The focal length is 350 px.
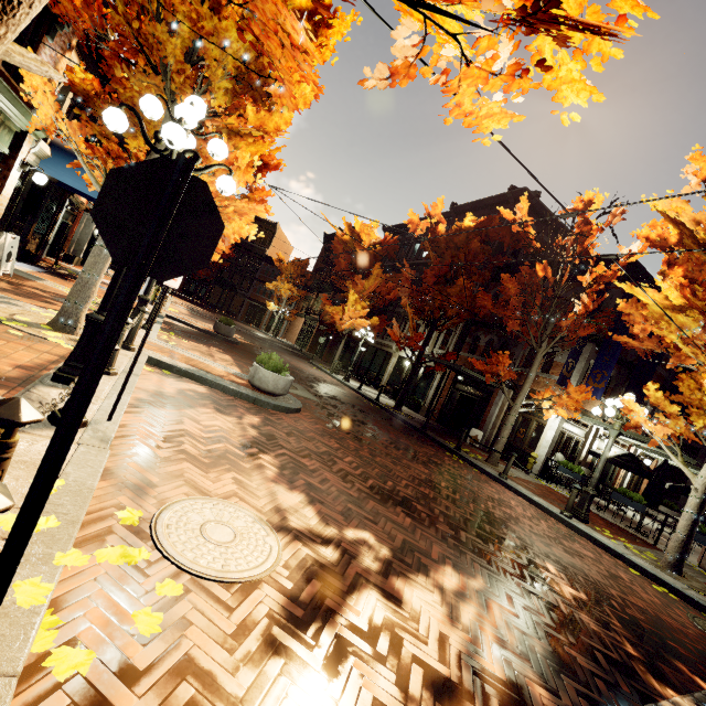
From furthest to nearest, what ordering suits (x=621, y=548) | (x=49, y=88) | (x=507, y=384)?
(x=507, y=384) → (x=621, y=548) → (x=49, y=88)

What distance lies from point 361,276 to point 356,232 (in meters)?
2.74

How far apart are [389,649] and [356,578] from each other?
67 centimetres

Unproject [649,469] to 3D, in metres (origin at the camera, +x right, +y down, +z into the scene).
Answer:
(11.73, 4.61, 13.98)

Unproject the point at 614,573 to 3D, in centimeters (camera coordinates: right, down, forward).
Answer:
(488, 410, 657)

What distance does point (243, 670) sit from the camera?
187cm

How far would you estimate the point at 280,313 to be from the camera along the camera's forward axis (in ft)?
146

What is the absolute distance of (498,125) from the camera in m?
2.60

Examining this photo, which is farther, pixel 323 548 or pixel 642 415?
pixel 642 415

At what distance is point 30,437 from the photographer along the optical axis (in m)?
2.80

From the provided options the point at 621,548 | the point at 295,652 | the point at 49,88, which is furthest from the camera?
the point at 621,548

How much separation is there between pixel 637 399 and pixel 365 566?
17002 millimetres

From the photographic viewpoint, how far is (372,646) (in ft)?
7.86

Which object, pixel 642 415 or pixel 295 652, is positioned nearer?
pixel 295 652

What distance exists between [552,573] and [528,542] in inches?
39.1

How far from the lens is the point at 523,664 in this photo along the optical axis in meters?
2.89

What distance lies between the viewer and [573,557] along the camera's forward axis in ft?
21.0

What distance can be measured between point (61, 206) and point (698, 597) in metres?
22.0

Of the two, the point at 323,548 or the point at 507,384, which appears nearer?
the point at 323,548

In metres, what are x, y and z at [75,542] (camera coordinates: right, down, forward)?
(-1.73, 1.18, 2.20)

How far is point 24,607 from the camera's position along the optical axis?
156cm

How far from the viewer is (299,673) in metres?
1.99

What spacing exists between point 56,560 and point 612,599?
6.82 meters
